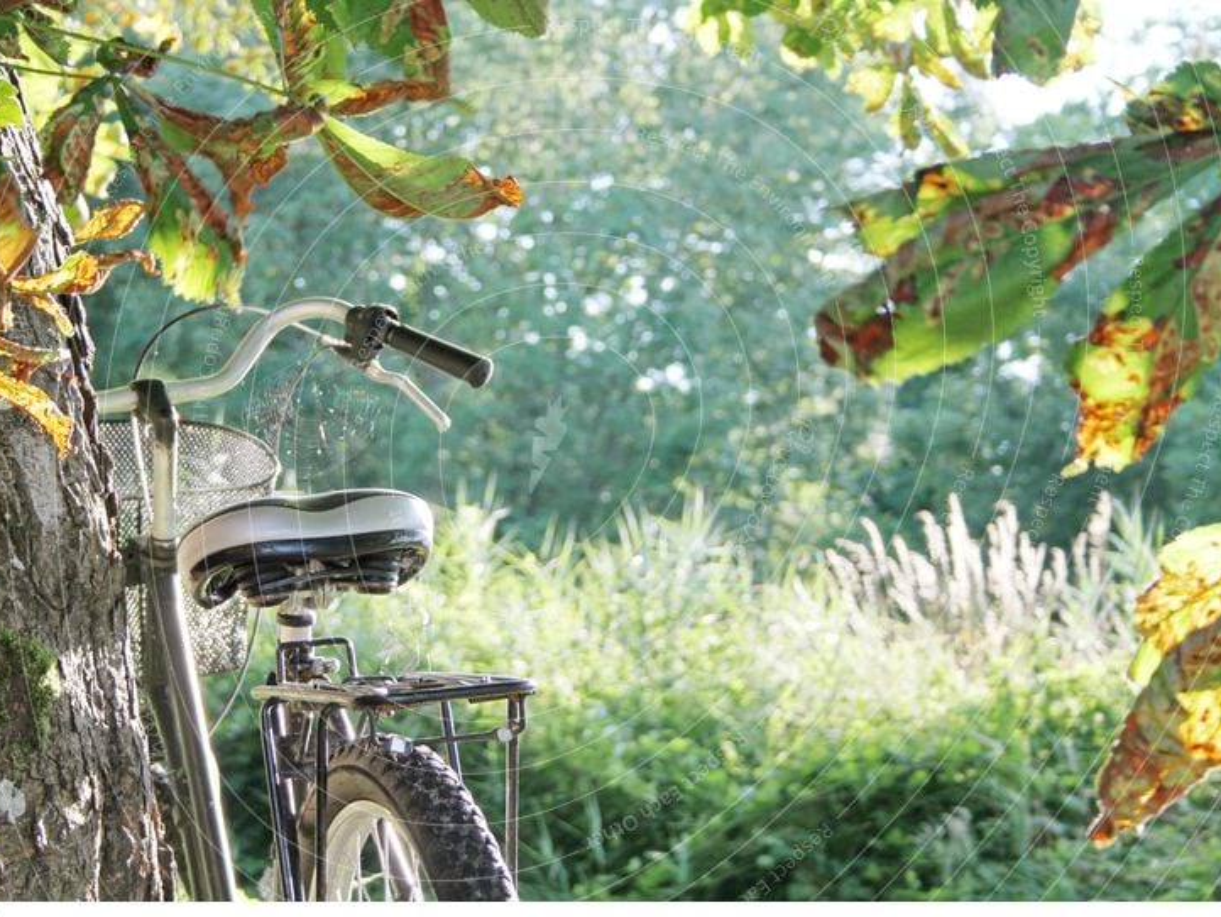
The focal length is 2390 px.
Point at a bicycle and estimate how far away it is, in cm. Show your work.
Position in the image: (312, 684)
Edges: (220, 369), (388, 897)
Size in pixels = √((388 − 220)² + (897 − 369)²) = 554 px
True size ≈ 55.8 cm
Depth = focal length × true size ÷ size in pixels = 2390 × 55.8 ÷ 554 = 240.7 cm
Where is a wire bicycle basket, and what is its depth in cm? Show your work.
Position in the image: (198, 494)
Edges: (185, 420), (205, 674)
Size in pixels = √((205 − 185)² + (674 − 420)²) = 255 px
True size ≈ 27.6 cm
Depth = focal length × true size ÷ size in pixels = 2390 × 27.6 ÷ 255 = 258.7 cm
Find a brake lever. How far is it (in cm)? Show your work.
Position in the image: (408, 393)
Edges: (367, 362), (450, 425)
Size in pixels = √((450 − 367)² + (425 − 362)²) = 104 px
True size ≈ 10.5 cm
Depth = focal length × true size ÷ size in pixels = 2390 × 10.5 ÷ 104 = 241.3 cm
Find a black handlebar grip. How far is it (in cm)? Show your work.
Position in the image: (442, 354)
Edges: (388, 330), (491, 374)
Size in pixels = √((491 − 388)² + (374 − 330)²) = 112 px
True size ≈ 11.0 cm
Depth = focal length × true size ÷ size in pixels = 2390 × 11.0 ÷ 112 = 234.7 cm
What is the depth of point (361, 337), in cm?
238.9
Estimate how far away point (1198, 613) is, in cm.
158.9
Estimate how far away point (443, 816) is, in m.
2.220
